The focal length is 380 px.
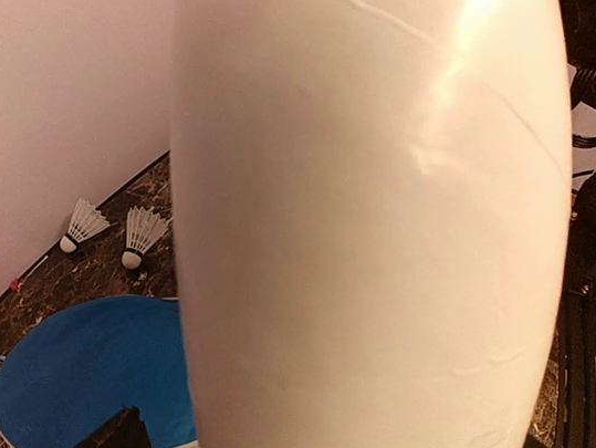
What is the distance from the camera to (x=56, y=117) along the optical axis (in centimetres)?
47.2

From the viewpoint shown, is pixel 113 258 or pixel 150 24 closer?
pixel 113 258

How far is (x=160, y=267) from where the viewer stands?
0.480 meters

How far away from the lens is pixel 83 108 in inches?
20.27

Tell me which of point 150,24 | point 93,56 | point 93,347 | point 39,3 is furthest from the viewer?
point 150,24

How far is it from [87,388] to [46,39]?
45.8 cm

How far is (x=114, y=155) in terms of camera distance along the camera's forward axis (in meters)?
0.606

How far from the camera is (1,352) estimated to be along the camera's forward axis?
358mm

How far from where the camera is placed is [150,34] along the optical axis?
0.589 m

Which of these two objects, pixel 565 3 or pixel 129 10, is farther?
pixel 129 10

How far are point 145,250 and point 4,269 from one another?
23.5cm

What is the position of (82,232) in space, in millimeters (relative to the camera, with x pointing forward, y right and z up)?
(495, -315, -12)

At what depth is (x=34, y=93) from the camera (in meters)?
0.424

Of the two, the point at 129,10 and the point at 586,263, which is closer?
the point at 586,263

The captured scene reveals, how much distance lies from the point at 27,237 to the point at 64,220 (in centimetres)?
7.5

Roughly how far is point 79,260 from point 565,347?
668mm

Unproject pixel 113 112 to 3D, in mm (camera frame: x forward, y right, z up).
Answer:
(575, -313, 191)

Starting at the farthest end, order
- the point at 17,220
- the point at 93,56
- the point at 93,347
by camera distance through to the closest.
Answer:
1. the point at 93,56
2. the point at 17,220
3. the point at 93,347

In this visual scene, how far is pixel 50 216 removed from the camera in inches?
20.01

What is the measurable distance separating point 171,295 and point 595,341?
0.555 meters

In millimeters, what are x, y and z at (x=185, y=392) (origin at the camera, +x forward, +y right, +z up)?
(317, -104, -155)

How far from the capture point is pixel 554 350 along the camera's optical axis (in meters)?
0.376

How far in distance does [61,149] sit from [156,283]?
26.7 centimetres
